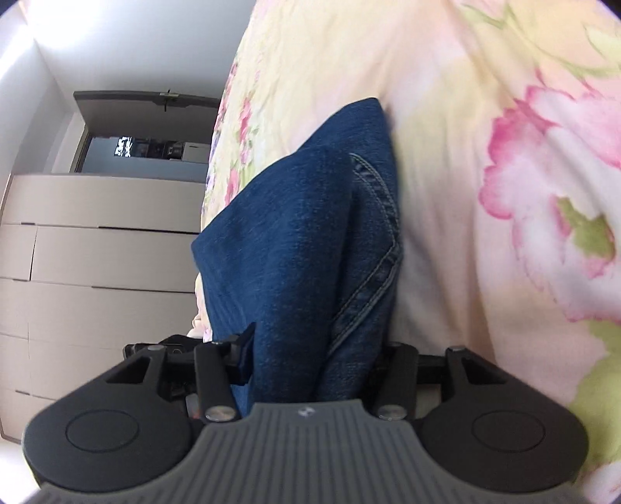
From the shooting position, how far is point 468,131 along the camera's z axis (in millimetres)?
95

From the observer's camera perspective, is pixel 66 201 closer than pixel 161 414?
No

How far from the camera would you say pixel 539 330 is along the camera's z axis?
6.7cm

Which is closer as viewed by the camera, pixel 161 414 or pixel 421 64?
pixel 161 414

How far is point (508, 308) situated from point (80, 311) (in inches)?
89.37

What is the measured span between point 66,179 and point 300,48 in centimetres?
226.7

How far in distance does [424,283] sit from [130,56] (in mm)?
2719

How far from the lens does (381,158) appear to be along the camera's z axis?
5.01 inches

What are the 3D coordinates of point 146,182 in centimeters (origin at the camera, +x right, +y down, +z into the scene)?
(-118.2, -57.1, 185.7)

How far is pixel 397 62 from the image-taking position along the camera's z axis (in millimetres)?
132

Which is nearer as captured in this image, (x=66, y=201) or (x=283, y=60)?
(x=283, y=60)

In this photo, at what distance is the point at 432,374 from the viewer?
0.083 metres

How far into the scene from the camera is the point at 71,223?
5.197ft

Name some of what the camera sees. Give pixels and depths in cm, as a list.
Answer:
- pale drawer chest (101,252): 167.6 cm
- doorway (144,151): 360.7 cm

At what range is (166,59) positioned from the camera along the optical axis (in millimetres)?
1752

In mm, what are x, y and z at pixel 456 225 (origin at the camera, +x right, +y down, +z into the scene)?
(59, -14, 103)

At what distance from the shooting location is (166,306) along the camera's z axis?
1.849 m
